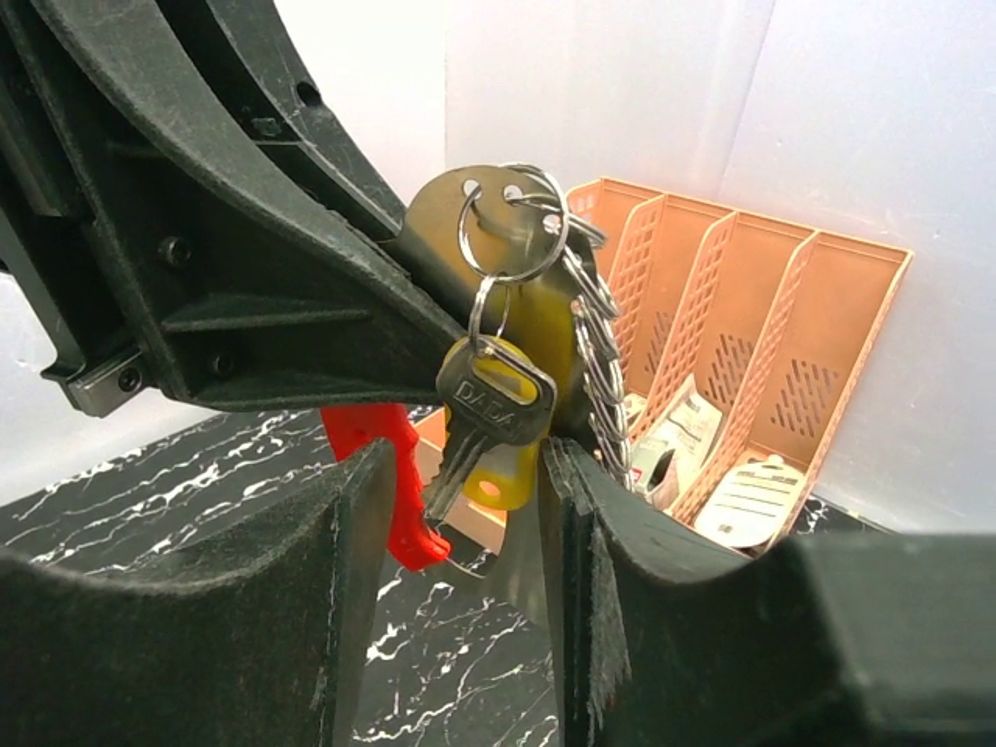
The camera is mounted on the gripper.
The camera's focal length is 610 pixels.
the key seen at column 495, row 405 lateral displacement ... right by 0.7 cm
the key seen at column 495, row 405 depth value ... 13.3 cm
